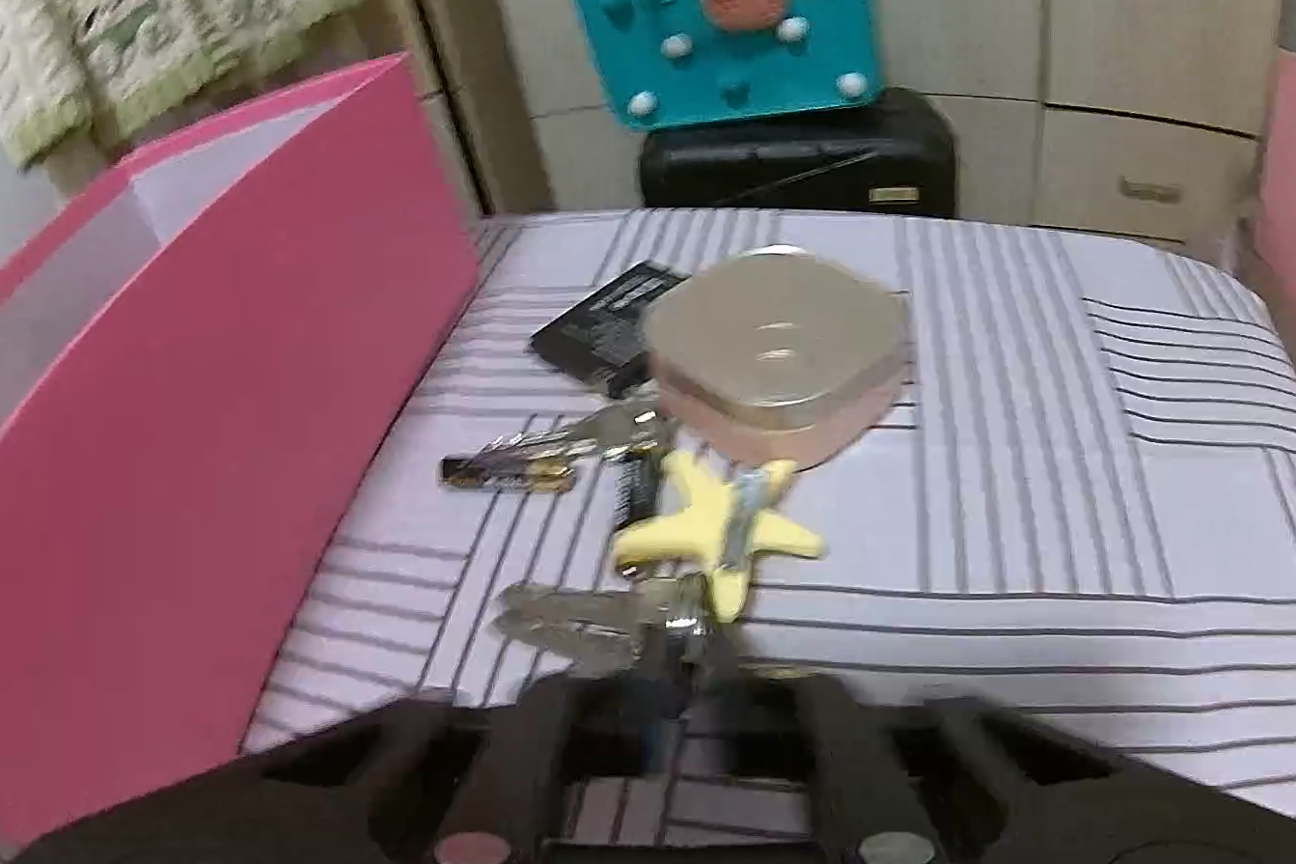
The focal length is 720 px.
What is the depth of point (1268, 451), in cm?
18.6
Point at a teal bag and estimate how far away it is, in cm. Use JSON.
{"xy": [730, 36], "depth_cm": 64.1}
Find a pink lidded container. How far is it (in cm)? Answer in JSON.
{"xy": [778, 349], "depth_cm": 20.6}
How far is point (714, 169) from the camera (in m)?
0.71
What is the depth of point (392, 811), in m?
0.06
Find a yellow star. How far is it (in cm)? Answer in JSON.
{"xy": [712, 533], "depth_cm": 18.6}
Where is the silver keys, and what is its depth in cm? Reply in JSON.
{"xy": [587, 624], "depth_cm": 17.4}
